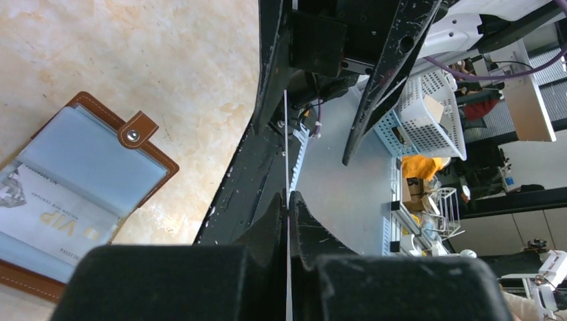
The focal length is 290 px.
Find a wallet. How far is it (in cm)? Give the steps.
Position in the image: (85, 173)
Edge pixels: (21, 150), (113, 236)
Size in pixels = sqrt((113 - 21)**2 + (236 - 150)**2) = 126 px
True size ~ 10.1 cm
Distance = focal length * true size / size in pixels = 290 * 10.1 / 126 = 23.2 cm
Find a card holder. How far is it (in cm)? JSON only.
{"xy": [89, 150], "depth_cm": 24.2}
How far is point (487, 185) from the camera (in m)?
4.546
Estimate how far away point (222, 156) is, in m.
0.401
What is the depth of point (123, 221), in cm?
27.8
